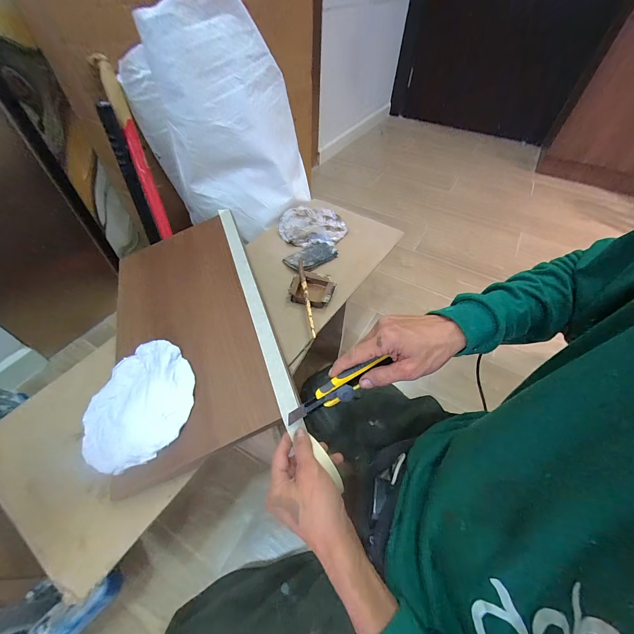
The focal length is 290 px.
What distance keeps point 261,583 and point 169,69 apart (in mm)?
864

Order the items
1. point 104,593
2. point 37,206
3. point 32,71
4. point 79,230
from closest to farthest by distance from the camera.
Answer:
1. point 104,593
2. point 32,71
3. point 37,206
4. point 79,230

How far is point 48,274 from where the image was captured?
2.555ft

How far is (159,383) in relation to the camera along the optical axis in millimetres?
422

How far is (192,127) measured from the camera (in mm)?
574

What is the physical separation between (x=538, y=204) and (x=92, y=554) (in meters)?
2.101

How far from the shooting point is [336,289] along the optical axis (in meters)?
0.624

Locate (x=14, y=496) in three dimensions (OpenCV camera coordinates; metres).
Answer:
(-0.393, 0.234, 0.373)

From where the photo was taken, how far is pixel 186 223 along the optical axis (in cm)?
84.6

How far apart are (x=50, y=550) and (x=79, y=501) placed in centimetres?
5.1

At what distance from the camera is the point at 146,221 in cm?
70.2

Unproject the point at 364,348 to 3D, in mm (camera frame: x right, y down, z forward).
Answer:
(54, 35, 327)

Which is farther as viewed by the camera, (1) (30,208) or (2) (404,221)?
(2) (404,221)

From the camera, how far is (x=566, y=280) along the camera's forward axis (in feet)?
1.125

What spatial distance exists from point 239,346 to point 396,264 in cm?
81.9

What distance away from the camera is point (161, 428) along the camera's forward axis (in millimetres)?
389

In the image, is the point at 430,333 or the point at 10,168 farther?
the point at 10,168

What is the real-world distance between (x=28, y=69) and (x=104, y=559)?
32.38 inches

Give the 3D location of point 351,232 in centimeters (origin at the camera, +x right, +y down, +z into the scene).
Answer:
(9.0, -22.4, 76.0)

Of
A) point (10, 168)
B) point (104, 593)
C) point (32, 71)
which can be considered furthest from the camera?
point (10, 168)

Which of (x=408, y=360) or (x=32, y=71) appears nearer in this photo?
(x=408, y=360)

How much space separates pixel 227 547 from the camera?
59.8 cm

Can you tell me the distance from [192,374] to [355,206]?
132.9cm
